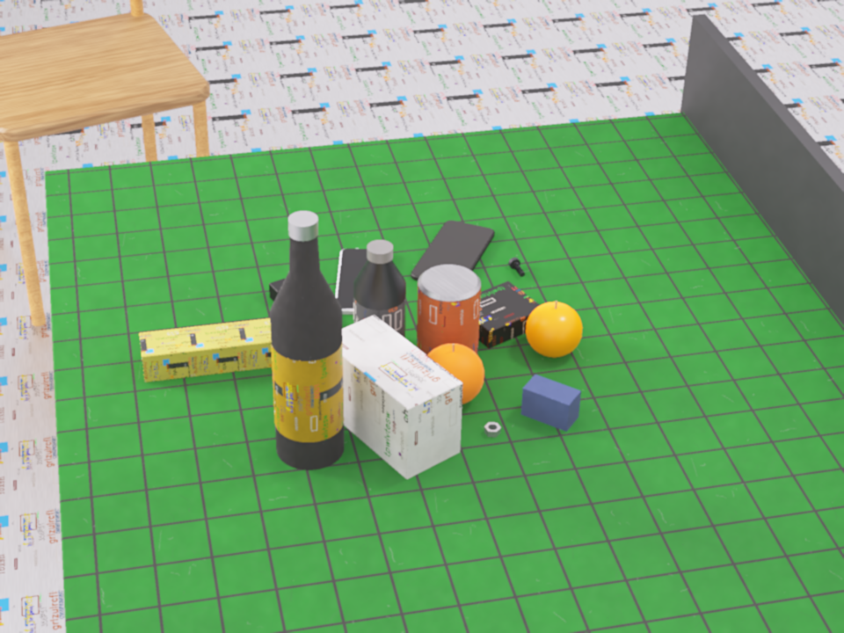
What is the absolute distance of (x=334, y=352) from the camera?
5.328 feet

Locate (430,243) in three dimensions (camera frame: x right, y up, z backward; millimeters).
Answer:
(11, 97, -2062)

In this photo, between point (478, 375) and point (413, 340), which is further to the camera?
point (413, 340)

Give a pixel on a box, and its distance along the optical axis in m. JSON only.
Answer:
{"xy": [206, 350], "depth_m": 1.812}

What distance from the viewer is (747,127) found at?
85.00 inches

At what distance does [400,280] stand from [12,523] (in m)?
1.23

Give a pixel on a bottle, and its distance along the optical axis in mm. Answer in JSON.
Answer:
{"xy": [307, 356], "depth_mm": 1608}

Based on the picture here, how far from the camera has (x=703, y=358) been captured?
1.88 meters

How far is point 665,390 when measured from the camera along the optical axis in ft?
5.99

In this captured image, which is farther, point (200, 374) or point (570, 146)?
point (570, 146)

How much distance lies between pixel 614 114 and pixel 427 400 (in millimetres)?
2471

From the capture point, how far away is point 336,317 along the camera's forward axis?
1606 millimetres

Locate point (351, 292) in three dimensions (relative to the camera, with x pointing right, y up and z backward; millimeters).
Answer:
(-90, 31, -1964)

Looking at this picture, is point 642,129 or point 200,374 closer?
point 200,374

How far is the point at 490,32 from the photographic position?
4.38m

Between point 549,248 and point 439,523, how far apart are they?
1.829 ft

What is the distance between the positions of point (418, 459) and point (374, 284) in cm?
21.5

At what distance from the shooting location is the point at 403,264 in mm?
2034

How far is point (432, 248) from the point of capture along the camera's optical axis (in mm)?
2051
